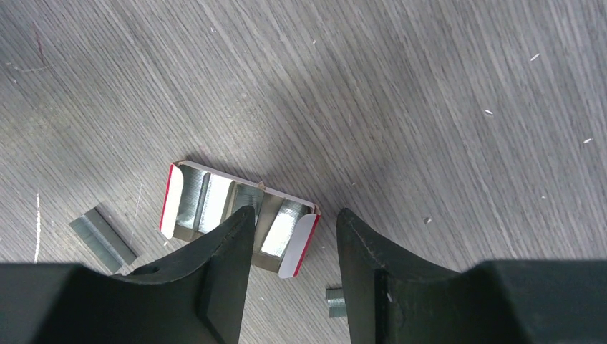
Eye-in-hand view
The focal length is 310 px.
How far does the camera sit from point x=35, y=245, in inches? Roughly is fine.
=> 7 inches
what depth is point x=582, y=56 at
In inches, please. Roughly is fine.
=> 5 inches
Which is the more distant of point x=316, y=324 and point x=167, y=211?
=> point x=316, y=324
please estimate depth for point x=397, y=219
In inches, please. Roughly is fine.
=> 6 inches
